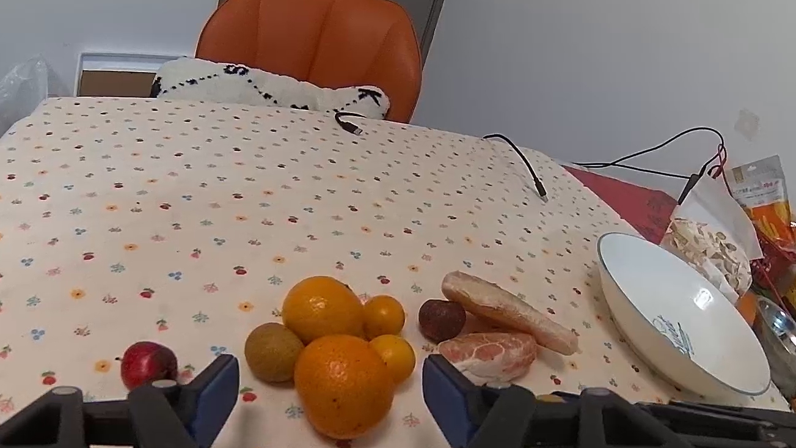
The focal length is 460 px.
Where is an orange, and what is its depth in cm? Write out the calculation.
Pixel: (343, 383)
Edge pixels: (312, 341), (370, 428)
Span in pixels = sqrt((370 - 312)^2 + (428 - 341)^2) = 105 px
Physical span ≈ 4.1 cm
Depth = focal length * physical span / span in pixels = 460 * 4.1 / 105 = 18.0 cm
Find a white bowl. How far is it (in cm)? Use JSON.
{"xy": [668, 312], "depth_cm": 33.7}
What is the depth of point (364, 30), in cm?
89.3
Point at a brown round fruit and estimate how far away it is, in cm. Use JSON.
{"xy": [441, 317], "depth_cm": 24.0}
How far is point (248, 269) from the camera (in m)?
0.260
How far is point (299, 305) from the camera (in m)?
0.201
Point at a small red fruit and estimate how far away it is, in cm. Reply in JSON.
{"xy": [146, 361], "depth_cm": 16.3}
